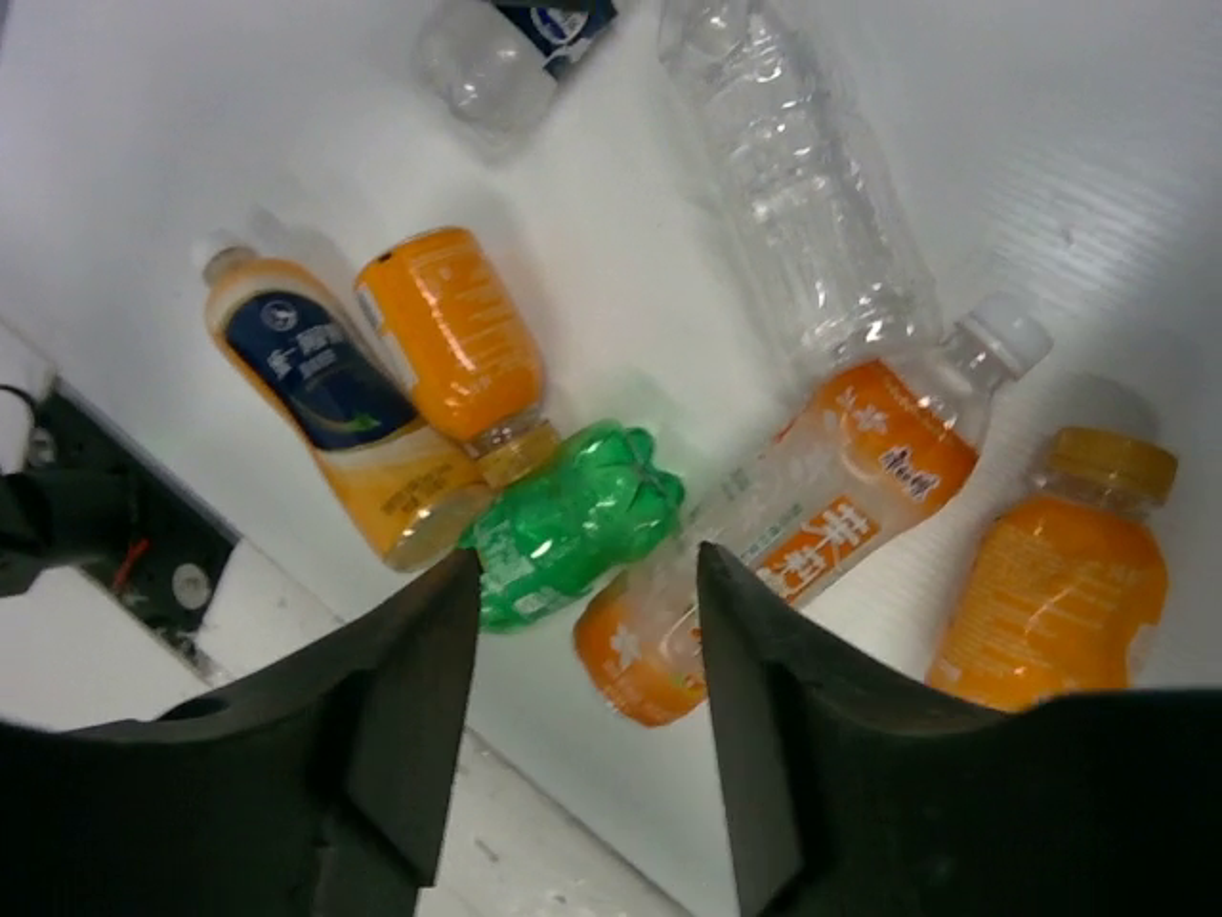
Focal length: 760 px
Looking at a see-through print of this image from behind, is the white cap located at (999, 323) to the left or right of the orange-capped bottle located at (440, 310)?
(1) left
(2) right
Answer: (1) left
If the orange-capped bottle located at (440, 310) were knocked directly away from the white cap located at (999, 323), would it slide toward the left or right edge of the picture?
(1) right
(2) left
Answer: (2) left
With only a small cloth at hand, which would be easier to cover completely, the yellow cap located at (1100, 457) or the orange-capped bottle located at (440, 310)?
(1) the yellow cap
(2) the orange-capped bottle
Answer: (1) the yellow cap
